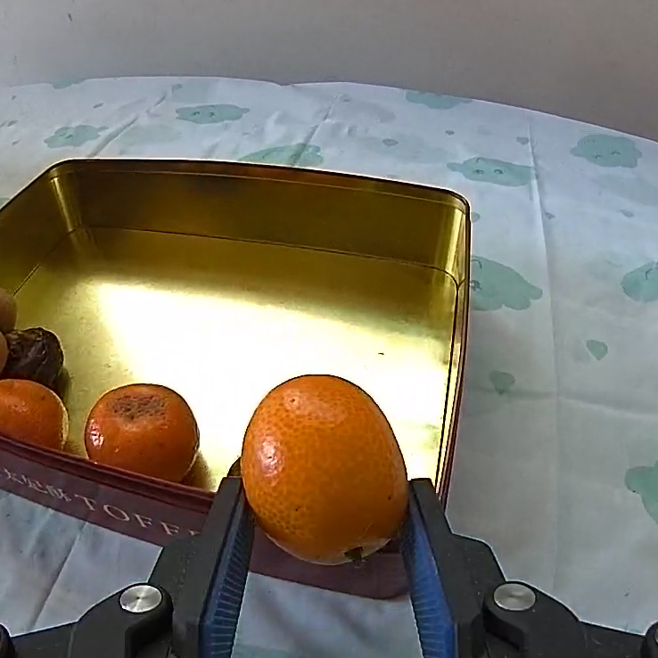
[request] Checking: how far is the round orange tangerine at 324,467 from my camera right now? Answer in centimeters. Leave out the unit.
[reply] 10.1
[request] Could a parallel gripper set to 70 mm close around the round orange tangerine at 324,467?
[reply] yes
